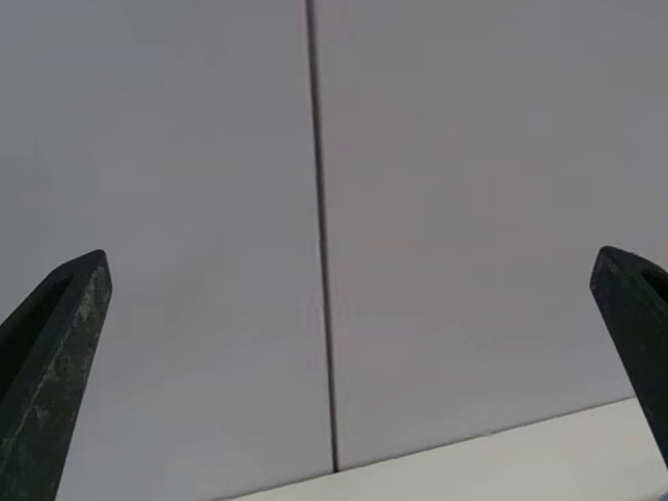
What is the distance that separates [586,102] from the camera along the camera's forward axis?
345 millimetres

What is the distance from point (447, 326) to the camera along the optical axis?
0.41 metres

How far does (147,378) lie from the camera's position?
0.36m

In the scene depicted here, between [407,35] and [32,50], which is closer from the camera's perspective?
[32,50]

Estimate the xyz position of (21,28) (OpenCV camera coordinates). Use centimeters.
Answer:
(-11.9, -8.4, 24.6)

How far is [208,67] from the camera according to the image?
0.909ft

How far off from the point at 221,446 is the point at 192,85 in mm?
239

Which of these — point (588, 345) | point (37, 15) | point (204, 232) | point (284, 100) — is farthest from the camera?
point (588, 345)

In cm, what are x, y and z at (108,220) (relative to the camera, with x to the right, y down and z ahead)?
(-10.6, -1.4, 30.3)

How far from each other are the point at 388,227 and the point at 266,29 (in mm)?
125

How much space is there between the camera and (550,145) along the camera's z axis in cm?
35.4

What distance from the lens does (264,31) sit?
0.903 ft

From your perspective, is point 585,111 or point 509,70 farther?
point 585,111

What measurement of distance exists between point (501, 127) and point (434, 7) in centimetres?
7.4

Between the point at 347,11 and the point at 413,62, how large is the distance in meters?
0.04

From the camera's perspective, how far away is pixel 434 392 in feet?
1.45

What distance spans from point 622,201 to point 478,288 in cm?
9.5

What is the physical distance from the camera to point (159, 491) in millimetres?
422

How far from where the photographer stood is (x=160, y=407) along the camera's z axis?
1.243 ft

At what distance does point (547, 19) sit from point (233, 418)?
0.915 feet

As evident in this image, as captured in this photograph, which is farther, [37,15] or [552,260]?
[552,260]

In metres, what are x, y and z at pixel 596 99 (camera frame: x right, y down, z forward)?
(0.132, -0.076, 0.345)

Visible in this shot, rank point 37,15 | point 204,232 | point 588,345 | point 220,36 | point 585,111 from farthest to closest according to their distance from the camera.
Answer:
point 588,345, point 585,111, point 204,232, point 220,36, point 37,15
